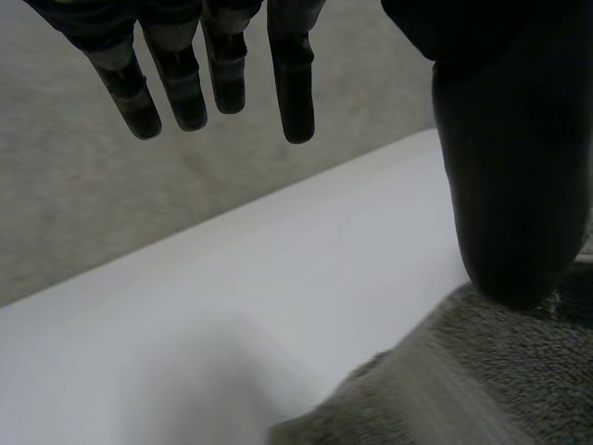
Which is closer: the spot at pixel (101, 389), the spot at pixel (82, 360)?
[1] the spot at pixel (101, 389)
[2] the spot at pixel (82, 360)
1
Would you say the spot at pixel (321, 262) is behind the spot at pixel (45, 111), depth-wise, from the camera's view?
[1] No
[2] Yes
1
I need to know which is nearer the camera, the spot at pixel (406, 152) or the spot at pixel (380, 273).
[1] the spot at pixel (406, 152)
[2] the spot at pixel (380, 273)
2
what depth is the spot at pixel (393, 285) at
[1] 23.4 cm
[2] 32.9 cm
2
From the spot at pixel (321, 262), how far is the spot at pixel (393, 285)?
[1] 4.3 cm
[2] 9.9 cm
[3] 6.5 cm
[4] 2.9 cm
2
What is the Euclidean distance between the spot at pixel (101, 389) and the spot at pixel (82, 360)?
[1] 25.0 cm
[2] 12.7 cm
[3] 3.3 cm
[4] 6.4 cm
4
